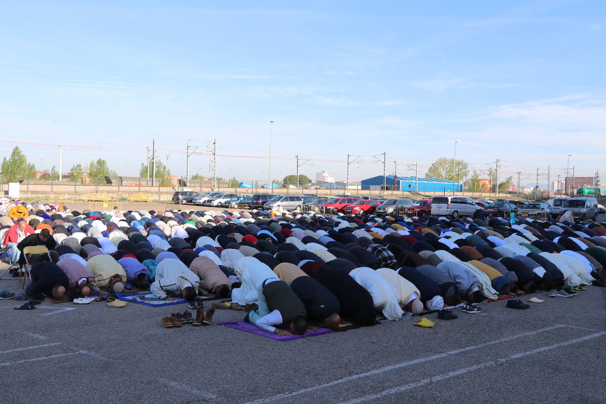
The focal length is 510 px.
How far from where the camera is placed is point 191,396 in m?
5.51

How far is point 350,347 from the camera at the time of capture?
24.8 feet

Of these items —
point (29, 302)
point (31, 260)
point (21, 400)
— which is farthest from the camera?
point (31, 260)

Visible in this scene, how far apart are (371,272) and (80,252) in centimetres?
832

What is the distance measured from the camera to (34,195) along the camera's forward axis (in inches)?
1924

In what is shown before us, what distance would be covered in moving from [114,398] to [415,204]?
128ft

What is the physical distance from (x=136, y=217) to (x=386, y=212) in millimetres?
21810

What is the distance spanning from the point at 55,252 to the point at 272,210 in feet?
70.3

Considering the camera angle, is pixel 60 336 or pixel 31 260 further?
pixel 31 260

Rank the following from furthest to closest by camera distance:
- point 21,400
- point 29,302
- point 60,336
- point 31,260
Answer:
point 31,260, point 29,302, point 60,336, point 21,400

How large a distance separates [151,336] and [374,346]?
3469 mm

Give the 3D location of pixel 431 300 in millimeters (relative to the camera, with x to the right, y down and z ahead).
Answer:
(2523, 1941, 10008)

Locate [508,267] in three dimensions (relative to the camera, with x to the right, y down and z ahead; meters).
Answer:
(4.93, 1.58, 12.19)

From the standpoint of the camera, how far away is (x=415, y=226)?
926 inches

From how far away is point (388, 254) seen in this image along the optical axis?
42.9 ft

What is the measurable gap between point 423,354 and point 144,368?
3.80 m

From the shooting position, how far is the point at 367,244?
53.0 ft

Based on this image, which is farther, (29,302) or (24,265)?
(24,265)

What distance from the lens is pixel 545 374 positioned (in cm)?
643

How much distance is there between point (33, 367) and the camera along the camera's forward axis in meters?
6.32

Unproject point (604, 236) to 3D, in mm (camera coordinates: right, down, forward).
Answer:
(10811, 1243, 18250)

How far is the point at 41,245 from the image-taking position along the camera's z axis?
1252 cm

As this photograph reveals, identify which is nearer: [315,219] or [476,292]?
[476,292]
